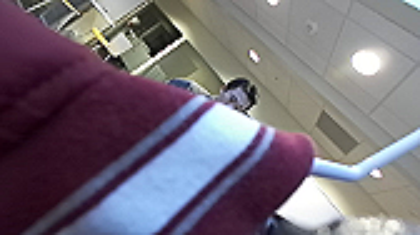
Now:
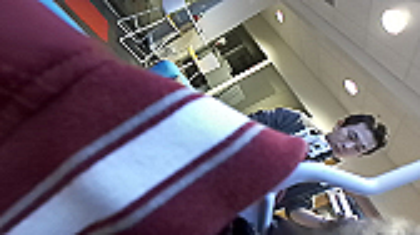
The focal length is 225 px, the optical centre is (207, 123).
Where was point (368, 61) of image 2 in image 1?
[261, 31]
